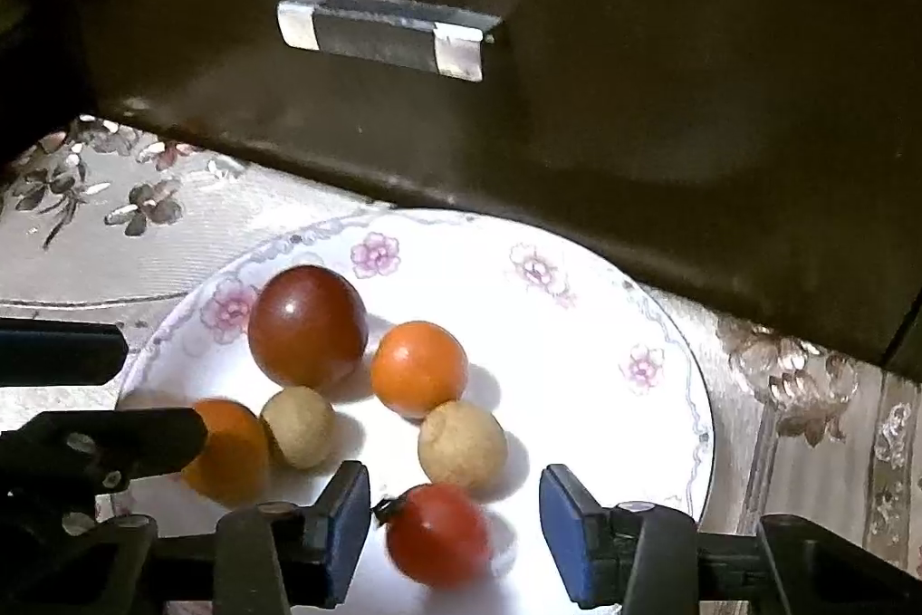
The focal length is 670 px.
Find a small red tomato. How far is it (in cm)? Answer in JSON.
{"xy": [437, 533], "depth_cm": 16.5}
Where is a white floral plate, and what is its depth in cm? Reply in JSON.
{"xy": [638, 312], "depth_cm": 22.0}
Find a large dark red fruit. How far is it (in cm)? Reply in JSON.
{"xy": [306, 323], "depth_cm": 20.4}
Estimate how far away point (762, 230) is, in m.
0.23
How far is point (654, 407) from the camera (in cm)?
20.1
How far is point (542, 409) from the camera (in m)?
0.22
